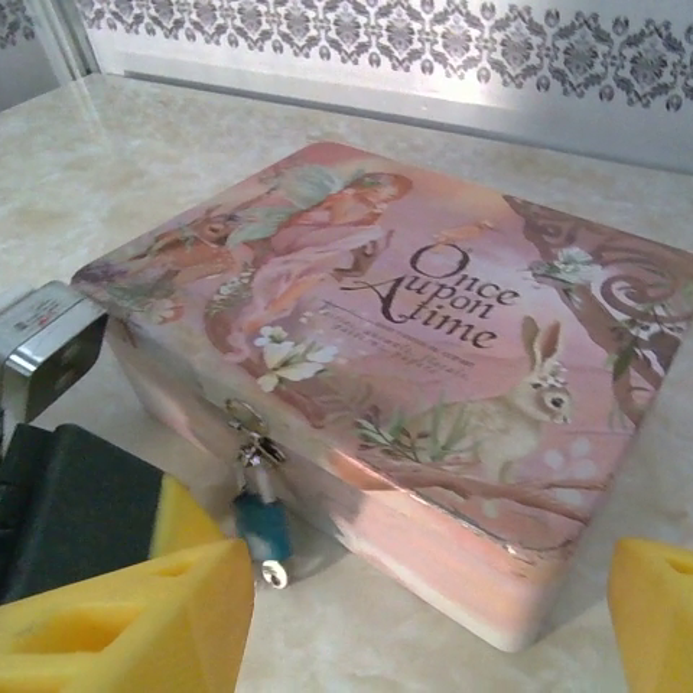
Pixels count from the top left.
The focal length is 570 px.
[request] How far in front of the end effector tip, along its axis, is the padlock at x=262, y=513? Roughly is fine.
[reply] roughly 11 cm
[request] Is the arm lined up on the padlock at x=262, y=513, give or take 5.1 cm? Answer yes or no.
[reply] no
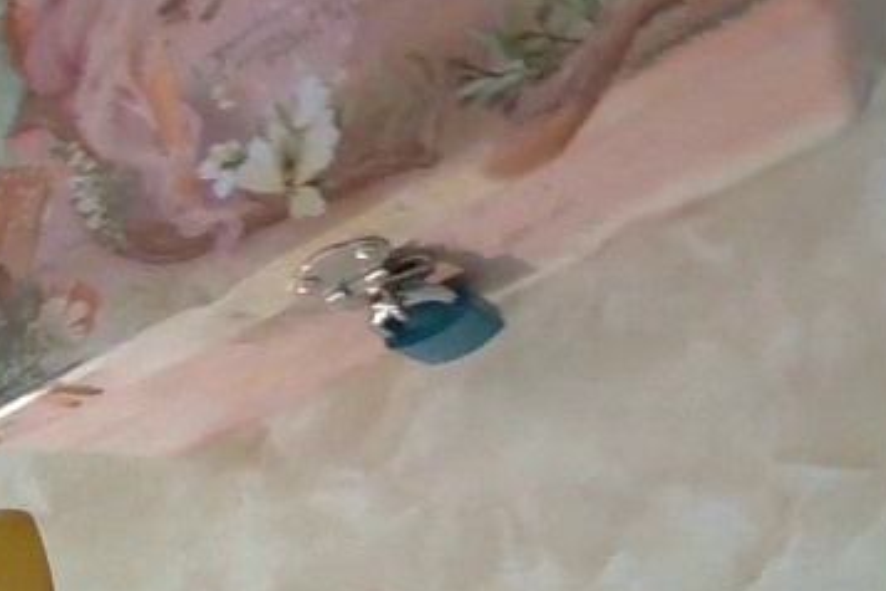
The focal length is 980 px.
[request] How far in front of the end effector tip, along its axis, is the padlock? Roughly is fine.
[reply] roughly 13 cm
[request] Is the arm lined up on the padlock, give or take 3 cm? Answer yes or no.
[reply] no
